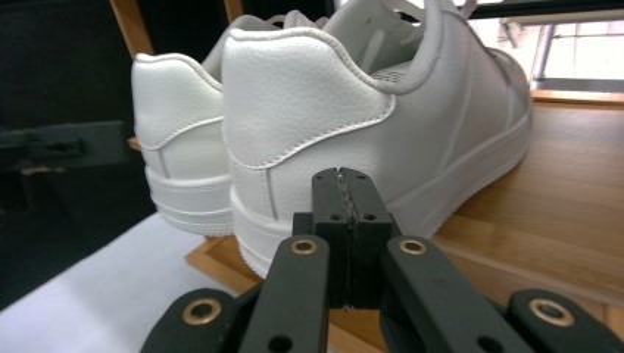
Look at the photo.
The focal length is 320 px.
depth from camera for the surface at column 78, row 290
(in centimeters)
It's 43.0 centimeters away.

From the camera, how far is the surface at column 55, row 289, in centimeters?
Its depth is about 43.9 centimeters.

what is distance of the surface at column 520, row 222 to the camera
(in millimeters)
166 millimeters or so.

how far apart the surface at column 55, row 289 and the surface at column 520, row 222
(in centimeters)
It's about 55.4 centimeters.

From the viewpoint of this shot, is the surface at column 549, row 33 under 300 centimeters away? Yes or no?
Yes.

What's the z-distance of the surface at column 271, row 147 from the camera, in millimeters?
131 millimeters from the camera.

